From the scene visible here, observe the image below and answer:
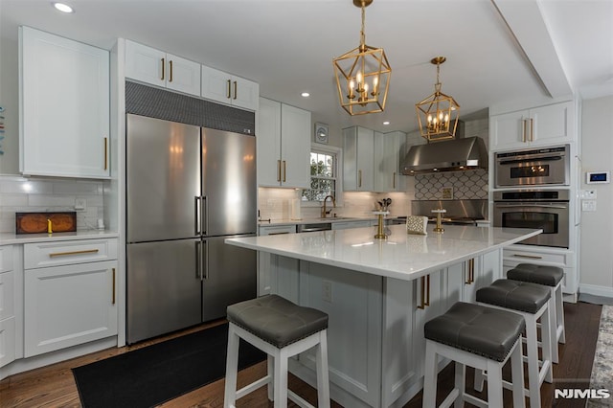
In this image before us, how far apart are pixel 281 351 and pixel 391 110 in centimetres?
380

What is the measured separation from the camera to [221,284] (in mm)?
2990

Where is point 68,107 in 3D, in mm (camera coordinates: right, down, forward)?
(-1877, -759, 2461)

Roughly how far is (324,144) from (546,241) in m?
3.19

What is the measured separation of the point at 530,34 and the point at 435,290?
1967mm

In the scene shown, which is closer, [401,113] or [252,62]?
[252,62]

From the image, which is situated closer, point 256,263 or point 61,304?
point 61,304

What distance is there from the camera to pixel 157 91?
267 cm

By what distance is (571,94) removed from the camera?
3.49 meters

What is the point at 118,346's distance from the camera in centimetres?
248

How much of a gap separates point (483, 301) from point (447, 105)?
2993mm

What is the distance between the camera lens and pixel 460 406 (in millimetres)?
1677

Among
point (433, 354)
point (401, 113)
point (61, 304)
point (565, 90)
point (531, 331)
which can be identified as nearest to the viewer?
point (433, 354)

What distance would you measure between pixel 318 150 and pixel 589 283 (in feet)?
13.0

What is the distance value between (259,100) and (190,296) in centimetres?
221

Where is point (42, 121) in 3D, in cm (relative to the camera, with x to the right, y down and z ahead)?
(-199, -63, 236)

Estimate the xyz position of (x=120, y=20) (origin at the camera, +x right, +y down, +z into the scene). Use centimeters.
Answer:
(-133, -131, 223)

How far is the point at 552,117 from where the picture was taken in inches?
143

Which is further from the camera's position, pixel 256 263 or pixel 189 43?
pixel 256 263

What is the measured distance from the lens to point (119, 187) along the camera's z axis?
2.44 m

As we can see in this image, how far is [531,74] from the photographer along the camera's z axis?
3.10 meters

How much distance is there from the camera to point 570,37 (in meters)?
2.47

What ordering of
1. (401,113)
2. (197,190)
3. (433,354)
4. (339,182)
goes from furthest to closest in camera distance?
(339,182)
(401,113)
(197,190)
(433,354)
